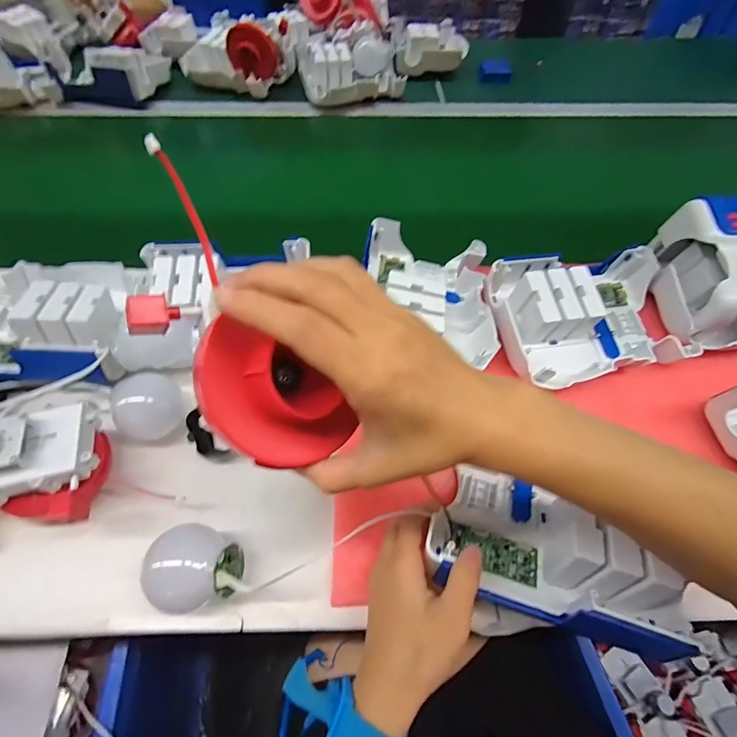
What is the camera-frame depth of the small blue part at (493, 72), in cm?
84.6
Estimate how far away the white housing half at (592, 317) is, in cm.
42.1
